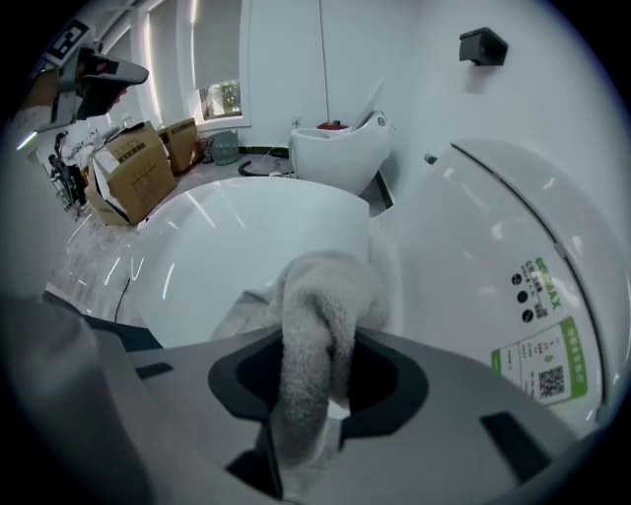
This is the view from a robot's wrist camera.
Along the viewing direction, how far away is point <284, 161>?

About 140.9 cm from the camera.

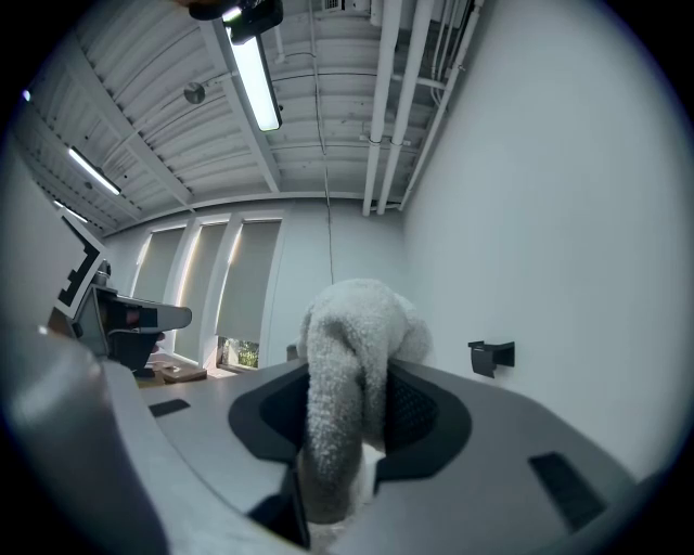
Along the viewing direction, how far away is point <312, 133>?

About 126.8 cm from the camera.

